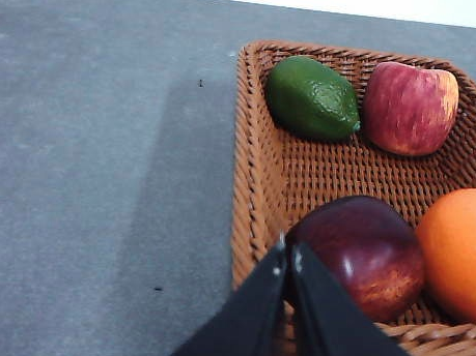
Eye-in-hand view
> The green avocado near 311,99, length end to end?
a) 126 mm
b) 81 mm
b
> is the red apple near 410,101 over 200 mm wide
a) No
b) Yes
a
> How far should the jaws open to grab the green avocado near 311,99?
a) 27 mm
b) 13 mm
c) 121 mm
d) 57 mm
d
> For the log: distance between the basket near 287,174 and the green avocado near 311,99?
a) 104 mm
b) 34 mm
c) 59 mm
c
